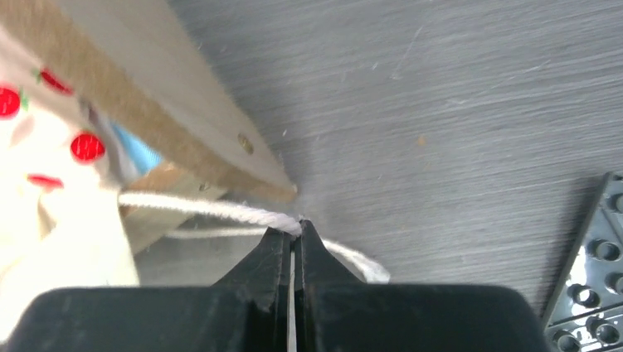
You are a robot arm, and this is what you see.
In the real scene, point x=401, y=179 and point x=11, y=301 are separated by 24.3 centimeters, point to point.
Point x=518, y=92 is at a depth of 26.6 centimeters.
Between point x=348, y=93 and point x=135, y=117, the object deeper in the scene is point x=348, y=93.
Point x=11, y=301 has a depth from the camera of 16.8 centimeters.
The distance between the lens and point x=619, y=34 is 26.2 centimeters.
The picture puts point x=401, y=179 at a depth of 26.8 centimeters.
